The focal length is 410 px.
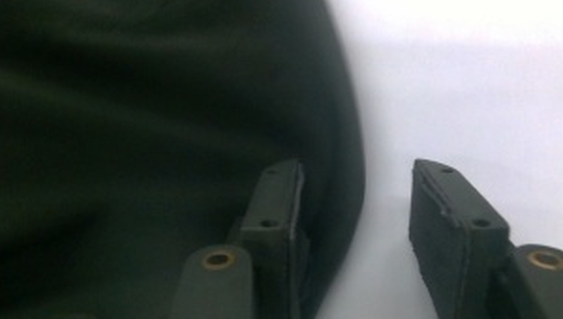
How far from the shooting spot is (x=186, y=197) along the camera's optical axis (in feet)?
0.469

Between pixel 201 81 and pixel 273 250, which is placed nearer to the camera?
pixel 273 250

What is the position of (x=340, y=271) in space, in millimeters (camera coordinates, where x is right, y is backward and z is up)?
(19, -130, -36)

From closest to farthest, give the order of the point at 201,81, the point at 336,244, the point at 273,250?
the point at 273,250 → the point at 336,244 → the point at 201,81

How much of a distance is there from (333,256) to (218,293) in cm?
7.2

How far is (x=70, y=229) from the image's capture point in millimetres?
138

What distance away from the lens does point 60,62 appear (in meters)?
0.166

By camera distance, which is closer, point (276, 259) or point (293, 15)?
point (276, 259)

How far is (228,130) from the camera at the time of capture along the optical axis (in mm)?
152

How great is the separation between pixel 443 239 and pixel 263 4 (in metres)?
0.129

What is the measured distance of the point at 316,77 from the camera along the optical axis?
0.159 m

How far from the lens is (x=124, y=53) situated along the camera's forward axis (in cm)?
16.3

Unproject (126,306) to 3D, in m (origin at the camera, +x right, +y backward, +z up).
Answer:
(-0.045, -0.124, -0.044)

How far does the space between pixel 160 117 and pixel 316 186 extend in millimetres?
64

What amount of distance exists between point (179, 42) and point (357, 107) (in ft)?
0.246

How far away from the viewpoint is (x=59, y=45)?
6.63 inches

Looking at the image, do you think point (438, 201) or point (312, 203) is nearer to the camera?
point (438, 201)

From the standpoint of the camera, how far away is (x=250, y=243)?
0.073 metres

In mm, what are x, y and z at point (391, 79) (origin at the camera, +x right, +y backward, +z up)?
(45, -162, 32)

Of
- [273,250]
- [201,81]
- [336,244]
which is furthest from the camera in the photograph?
[201,81]

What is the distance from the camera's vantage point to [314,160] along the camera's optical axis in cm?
14.0

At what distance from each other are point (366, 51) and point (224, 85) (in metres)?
0.061
